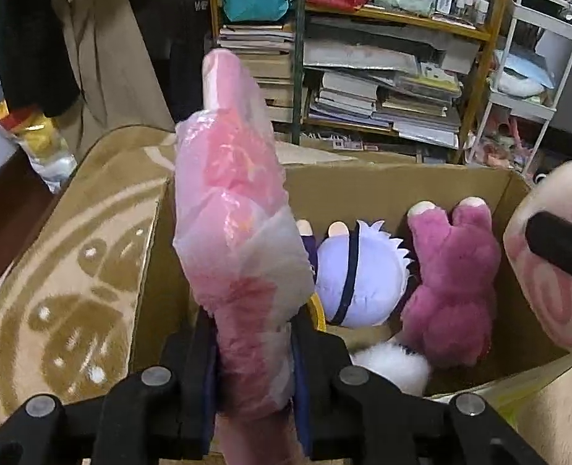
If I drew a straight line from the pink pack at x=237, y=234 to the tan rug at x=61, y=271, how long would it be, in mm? I'd say 306 millimetres.
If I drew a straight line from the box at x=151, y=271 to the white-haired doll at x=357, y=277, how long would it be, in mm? I'd say 129 millimetres.
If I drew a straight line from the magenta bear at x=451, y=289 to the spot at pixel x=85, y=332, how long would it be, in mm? I'd say 275 millimetres.
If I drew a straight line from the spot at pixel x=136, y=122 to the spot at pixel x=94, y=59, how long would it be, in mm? I'd say 209 millimetres.
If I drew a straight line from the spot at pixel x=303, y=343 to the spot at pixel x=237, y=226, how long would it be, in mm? I'd say 34 millimetres.
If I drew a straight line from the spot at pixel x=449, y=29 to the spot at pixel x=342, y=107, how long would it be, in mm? I'd say 358 millimetres.
